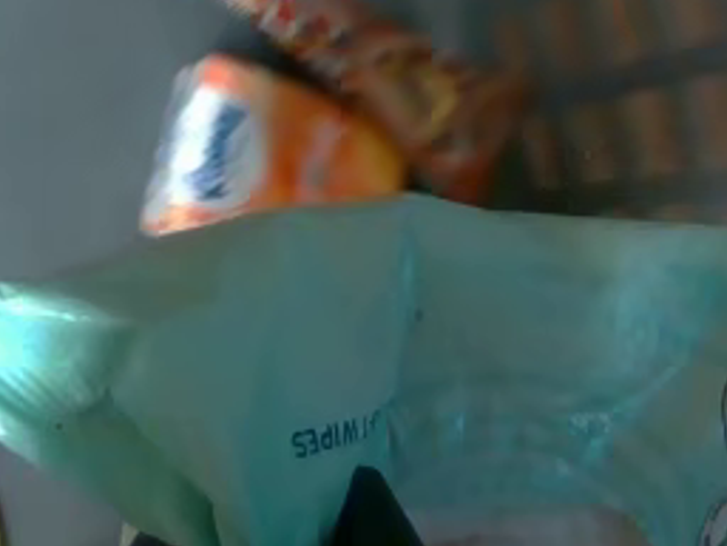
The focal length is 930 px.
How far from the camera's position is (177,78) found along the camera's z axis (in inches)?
10.80

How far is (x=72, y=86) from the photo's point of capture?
26.2cm

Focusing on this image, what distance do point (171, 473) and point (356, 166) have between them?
20.7cm

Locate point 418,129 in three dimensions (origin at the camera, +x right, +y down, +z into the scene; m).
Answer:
(0.016, -0.044, 0.285)

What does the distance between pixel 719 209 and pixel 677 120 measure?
27 mm

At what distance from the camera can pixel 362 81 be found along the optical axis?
0.28 m

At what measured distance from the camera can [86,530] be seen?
26.0 centimetres

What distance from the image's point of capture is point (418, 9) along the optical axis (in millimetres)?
318

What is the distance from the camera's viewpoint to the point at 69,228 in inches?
10.34

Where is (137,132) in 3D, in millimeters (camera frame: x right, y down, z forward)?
(-69, -42, 271)

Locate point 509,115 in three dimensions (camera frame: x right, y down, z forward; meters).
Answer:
(0.047, -0.052, 0.309)

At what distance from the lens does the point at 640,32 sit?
0.27 meters

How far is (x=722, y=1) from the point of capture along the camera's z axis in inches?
9.75

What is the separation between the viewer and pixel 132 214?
0.27 metres
